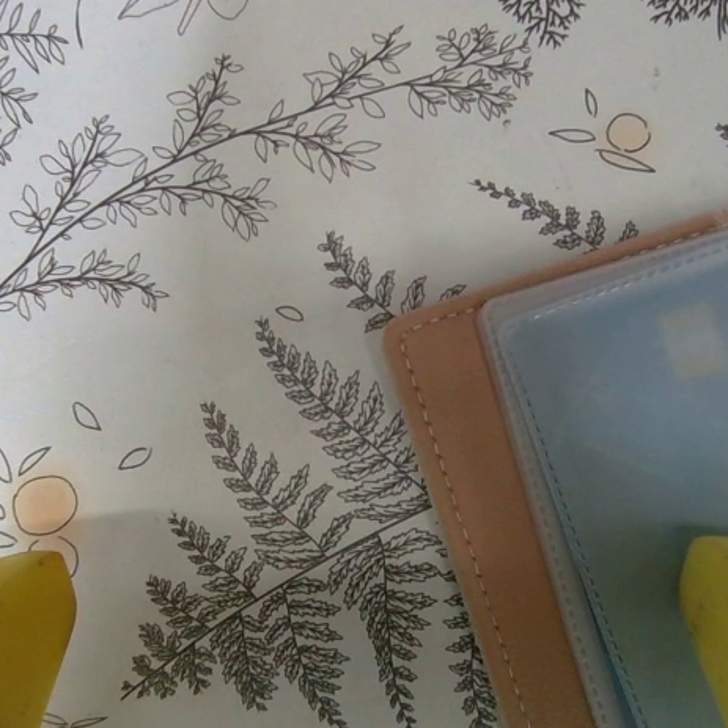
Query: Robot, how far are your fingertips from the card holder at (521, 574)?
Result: 26 mm
